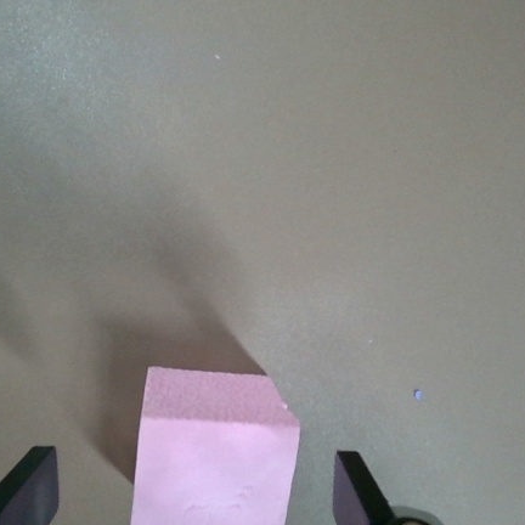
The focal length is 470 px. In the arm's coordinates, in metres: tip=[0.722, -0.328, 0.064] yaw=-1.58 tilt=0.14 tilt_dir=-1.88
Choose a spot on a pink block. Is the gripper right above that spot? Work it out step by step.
Pink block: at (216, 474)
Spot straight below the gripper: (194, 460)
Error right in the picture ~ 0.008 m
Error up in the picture ~ -0.006 m
Picture right, in the arm's axes = (cos(yaw), sin(yaw)) = (cos(-1.58), sin(-1.58)) = (-0.009, -1.000)
Picture up, in the arm's axes = (-sin(yaw), cos(yaw)) = (1.000, -0.009)
Move = error right * picture right + error up * picture up = 0.008 * (-0.009, -1.000) + (-0.006) * (1.000, -0.009) = (-0.006, -0.008) m
New position = tip + move = (0.722, -0.328) + (-0.006, -0.008) = (0.716, -0.336) m
Length of the move = sqrt((-0.006)**2 + (-0.008)**2) = 0.010 m
Lined up (within 0.02 m)? 0.010 < 0.02, so yes
